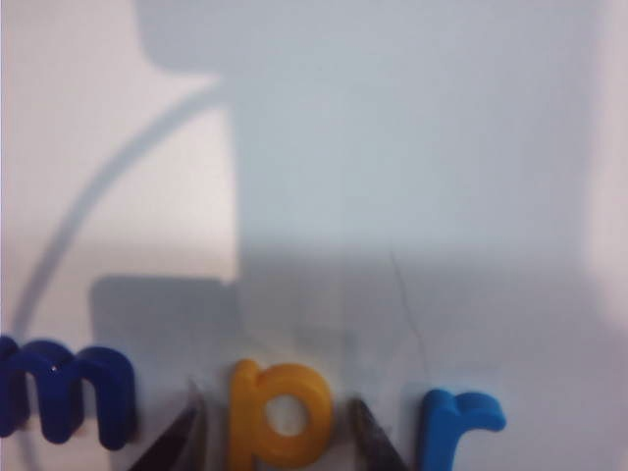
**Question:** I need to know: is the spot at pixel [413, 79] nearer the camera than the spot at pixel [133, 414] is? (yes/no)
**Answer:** Yes

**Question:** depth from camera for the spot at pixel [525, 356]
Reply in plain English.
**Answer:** 9.6 centimetres, roughly.

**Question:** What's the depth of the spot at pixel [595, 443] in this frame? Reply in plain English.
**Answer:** Its depth is about 10.0 centimetres.

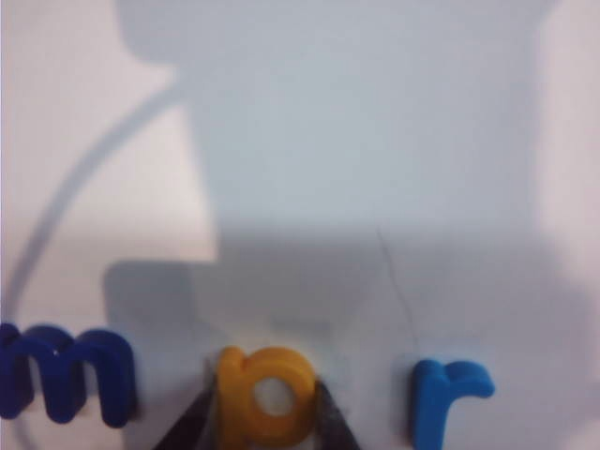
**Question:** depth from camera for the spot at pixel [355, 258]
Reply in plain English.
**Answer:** 9.2 centimetres, roughly.

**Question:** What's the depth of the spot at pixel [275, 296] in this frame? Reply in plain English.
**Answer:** Its depth is about 9.6 centimetres.

